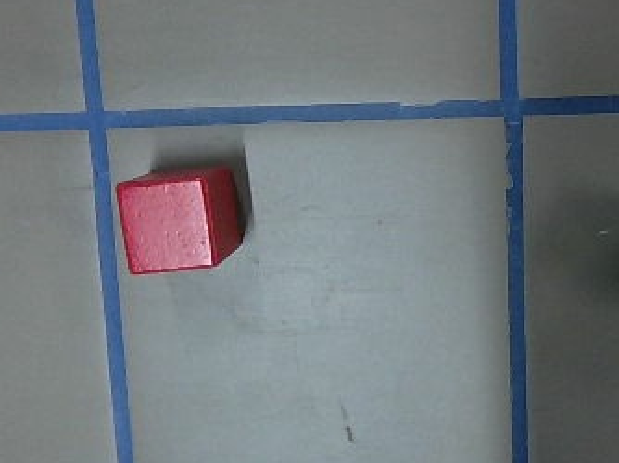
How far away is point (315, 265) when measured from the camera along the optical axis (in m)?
0.502

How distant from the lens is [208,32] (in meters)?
0.482

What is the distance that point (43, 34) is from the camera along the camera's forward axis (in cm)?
49.6

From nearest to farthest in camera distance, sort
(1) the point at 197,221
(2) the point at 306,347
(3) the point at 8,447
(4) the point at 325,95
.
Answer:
(1) the point at 197,221
(4) the point at 325,95
(2) the point at 306,347
(3) the point at 8,447

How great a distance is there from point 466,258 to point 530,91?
0.335 feet

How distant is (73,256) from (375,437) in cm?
20.7

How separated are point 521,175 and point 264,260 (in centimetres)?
15.6

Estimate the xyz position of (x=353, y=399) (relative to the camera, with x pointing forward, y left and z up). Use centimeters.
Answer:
(51.7, -2.6, -10.0)

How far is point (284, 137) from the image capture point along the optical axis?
489mm

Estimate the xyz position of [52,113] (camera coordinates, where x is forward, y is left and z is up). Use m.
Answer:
(0.505, 0.144, 0.067)

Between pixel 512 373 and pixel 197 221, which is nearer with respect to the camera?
pixel 197 221

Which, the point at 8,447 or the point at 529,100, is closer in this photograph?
the point at 529,100

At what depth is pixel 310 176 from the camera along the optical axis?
0.492 meters

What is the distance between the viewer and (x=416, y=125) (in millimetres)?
476

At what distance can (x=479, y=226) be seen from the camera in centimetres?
48.4

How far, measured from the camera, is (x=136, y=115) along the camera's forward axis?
0.499 m

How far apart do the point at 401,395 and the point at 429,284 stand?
0.070 m

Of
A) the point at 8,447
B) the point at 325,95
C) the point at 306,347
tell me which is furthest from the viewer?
the point at 8,447

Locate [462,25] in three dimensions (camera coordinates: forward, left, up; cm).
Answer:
(46.1, -8.4, 11.4)

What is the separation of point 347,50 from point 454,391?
209mm

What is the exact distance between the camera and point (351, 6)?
467mm

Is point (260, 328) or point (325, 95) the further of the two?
point (260, 328)

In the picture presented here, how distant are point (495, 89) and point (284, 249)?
0.497ft
